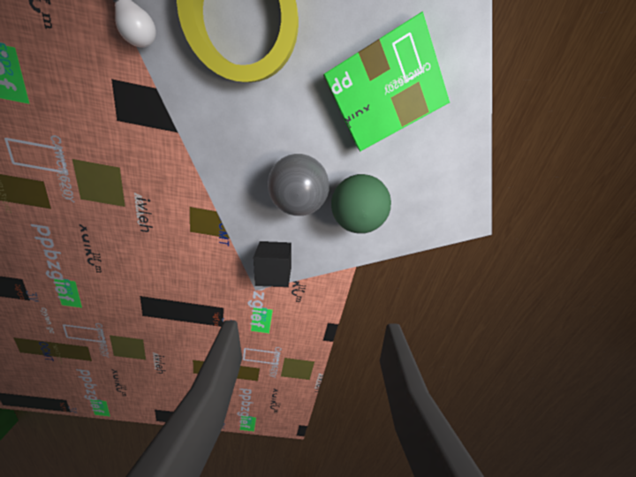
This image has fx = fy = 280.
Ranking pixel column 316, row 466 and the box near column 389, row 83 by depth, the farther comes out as pixel column 316, row 466.
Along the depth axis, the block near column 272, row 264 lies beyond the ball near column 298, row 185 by 6.9 centimetres.
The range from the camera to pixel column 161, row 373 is 49.9 centimetres.
